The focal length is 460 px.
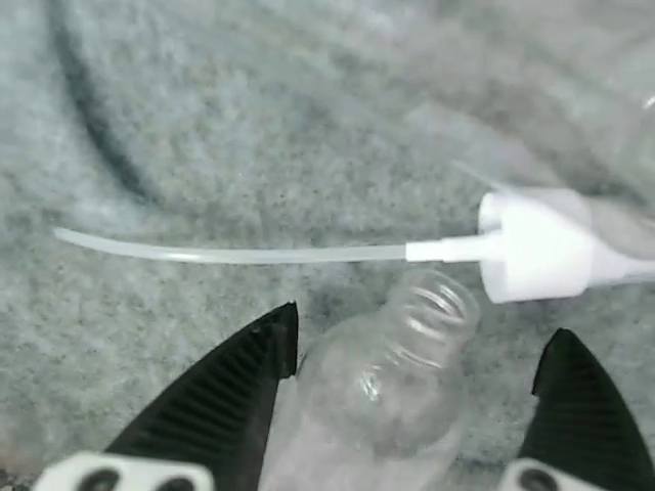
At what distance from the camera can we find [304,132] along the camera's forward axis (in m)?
0.105

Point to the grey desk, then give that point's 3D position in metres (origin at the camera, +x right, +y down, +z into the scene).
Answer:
(204, 123), at (-0.031, -0.028, 0.106)

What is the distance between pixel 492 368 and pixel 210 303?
0.266 ft

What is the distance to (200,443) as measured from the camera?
0.083m

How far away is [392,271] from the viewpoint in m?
0.118

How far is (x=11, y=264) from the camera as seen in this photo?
0.421 ft

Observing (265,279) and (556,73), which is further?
(265,279)

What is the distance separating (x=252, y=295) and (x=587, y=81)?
94 mm

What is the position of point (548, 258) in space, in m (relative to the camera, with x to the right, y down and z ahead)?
(0.042, 0.002, 0.093)

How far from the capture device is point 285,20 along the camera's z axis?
9.6cm

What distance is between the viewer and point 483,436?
141 millimetres

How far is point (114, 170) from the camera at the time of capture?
0.112m

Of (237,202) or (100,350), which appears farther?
(100,350)

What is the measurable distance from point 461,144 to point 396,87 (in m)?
0.019

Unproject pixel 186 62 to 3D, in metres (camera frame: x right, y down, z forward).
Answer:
(-0.033, -0.040, 0.101)

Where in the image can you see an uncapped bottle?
(385,400)

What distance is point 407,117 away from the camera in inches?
4.03

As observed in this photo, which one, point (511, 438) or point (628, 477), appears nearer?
point (628, 477)

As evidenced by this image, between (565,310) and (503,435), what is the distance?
0.046 m
